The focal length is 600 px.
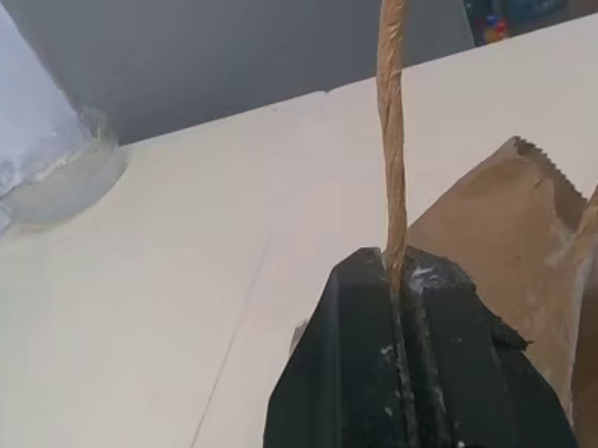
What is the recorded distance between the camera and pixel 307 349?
7.3 cm

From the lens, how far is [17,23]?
0.774m

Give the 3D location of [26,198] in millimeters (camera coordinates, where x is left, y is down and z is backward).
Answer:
(290, -28, -658)

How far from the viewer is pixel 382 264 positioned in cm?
8.6

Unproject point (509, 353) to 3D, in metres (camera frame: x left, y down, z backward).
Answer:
(-0.024, 0.015, -0.067)

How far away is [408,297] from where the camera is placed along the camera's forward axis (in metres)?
0.076

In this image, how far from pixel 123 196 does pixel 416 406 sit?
2.075 feet

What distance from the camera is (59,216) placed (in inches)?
26.47

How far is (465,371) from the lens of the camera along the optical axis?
0.063 meters

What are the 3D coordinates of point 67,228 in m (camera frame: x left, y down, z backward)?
(0.248, 0.005, -0.660)

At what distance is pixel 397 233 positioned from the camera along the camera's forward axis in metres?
0.092

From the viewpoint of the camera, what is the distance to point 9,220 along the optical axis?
728 mm

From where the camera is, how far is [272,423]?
2.53 inches
